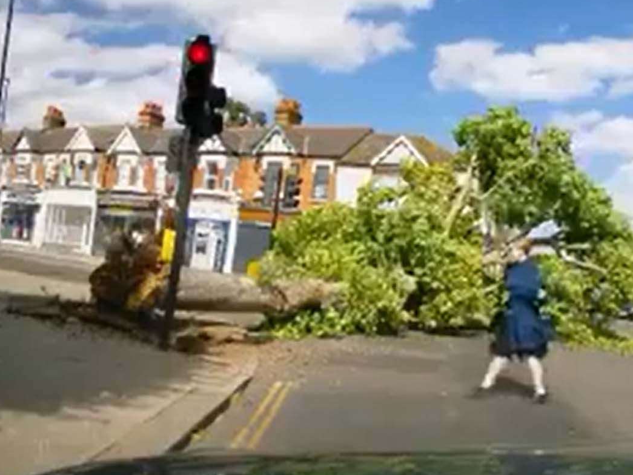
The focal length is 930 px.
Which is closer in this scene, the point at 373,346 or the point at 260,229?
the point at 260,229

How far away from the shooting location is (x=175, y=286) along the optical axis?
6.50m

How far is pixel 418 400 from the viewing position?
582 centimetres

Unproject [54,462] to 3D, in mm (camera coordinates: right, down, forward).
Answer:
(-1185, 1020, 4350)

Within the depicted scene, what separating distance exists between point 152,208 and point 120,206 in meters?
0.23

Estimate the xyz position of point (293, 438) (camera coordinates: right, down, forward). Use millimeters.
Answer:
(-134, 1200, 5606)

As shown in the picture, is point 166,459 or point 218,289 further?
point 218,289

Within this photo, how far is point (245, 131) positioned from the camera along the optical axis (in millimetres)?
5238

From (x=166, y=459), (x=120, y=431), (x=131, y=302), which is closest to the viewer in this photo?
(x=166, y=459)

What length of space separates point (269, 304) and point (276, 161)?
7.81ft

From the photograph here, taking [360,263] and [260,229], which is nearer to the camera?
[260,229]

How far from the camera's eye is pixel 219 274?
6464mm

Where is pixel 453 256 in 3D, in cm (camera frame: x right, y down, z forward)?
(100, 14, 674)

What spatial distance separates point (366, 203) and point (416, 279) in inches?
40.0

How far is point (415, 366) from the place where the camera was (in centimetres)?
663

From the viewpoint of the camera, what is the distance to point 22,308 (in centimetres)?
557

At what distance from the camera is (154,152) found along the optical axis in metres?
5.67

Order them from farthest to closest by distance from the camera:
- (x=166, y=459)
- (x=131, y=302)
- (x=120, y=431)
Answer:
(x=131, y=302)
(x=120, y=431)
(x=166, y=459)

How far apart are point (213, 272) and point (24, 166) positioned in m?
1.84

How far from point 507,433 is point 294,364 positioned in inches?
91.4

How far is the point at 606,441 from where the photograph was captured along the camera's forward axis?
5.39 metres

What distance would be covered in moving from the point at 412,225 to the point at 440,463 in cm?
387

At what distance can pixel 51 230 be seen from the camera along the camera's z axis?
536cm
